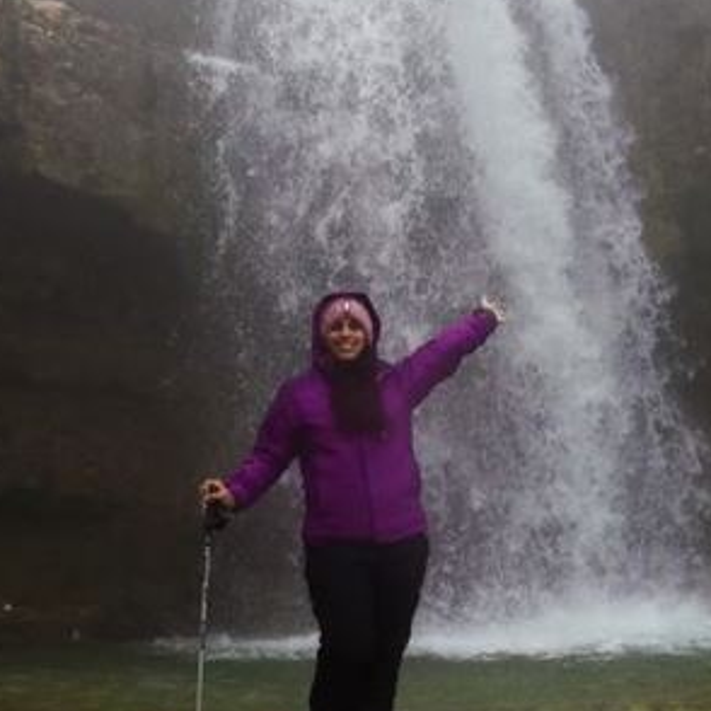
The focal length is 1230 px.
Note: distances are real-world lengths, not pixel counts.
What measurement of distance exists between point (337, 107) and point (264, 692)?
10.1 meters

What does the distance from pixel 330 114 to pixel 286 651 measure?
7771 mm

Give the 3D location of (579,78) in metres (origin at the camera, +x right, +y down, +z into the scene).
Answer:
(3.49, -4.30, 18.77)

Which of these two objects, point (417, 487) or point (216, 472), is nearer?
point (417, 487)

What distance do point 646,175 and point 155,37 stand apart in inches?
300

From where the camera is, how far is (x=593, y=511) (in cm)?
1578

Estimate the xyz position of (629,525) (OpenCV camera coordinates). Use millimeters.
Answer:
(3485, 2136, 15906)

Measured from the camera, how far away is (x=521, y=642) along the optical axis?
495 inches

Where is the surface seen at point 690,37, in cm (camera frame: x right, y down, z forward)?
(519, -490, 1849)

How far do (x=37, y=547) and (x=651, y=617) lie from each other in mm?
7806

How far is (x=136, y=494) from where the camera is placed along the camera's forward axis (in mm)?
16737

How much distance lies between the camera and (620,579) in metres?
15.4

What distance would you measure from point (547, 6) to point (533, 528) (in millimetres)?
8582

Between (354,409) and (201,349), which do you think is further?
(201,349)

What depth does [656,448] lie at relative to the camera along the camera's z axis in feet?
54.8

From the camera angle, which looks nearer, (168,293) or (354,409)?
(354,409)

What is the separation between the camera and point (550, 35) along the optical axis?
19.0 metres

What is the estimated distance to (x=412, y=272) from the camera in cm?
1685

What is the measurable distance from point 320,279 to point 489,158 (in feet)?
10.3

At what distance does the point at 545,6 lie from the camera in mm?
19207

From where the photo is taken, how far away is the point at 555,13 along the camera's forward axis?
19245mm
